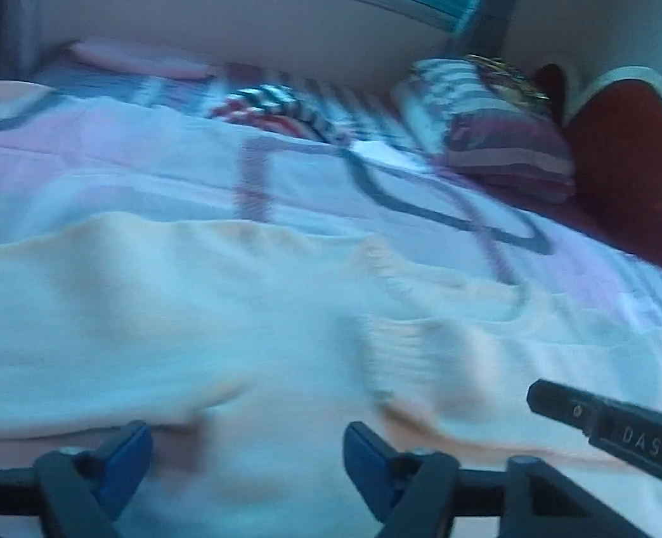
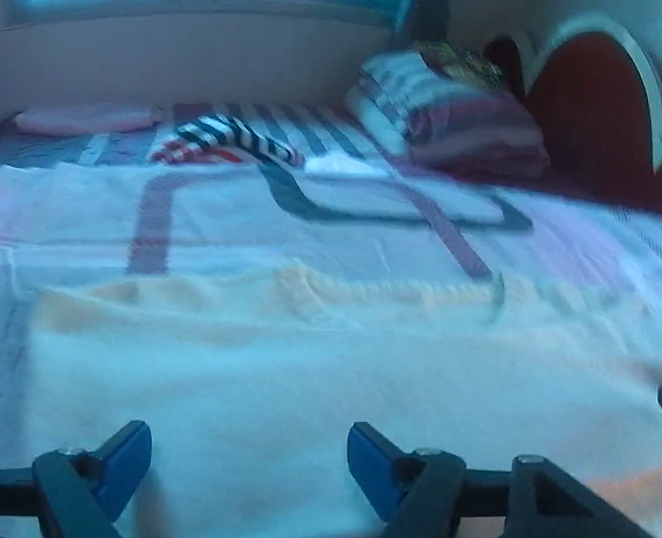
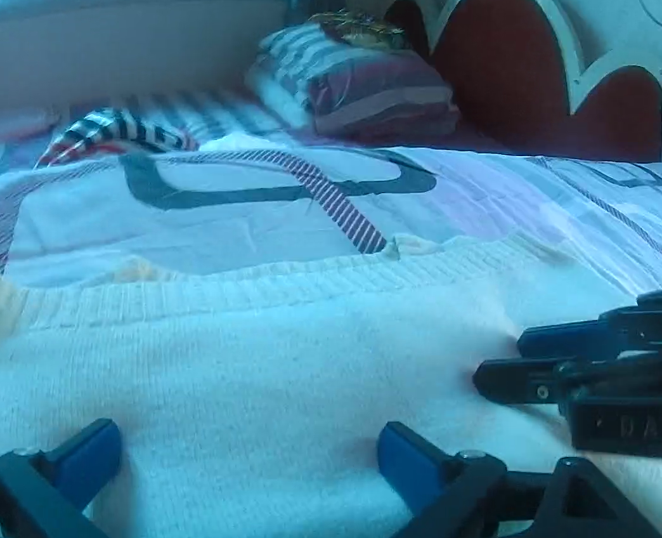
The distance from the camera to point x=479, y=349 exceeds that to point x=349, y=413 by 0.05 metres.
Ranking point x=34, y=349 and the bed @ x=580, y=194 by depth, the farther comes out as the bed @ x=580, y=194.
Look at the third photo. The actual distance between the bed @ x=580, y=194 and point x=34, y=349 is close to 0.52 metres.
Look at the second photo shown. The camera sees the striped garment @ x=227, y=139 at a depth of 0.84 metres.
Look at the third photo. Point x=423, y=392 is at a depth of 0.18 metres.
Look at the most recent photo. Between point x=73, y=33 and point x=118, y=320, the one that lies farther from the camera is point x=73, y=33.
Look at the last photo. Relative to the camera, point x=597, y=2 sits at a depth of 1.09 metres.
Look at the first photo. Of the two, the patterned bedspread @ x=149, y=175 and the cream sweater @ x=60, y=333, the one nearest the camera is the cream sweater.
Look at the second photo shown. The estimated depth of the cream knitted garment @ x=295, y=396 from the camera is 0.20 metres.
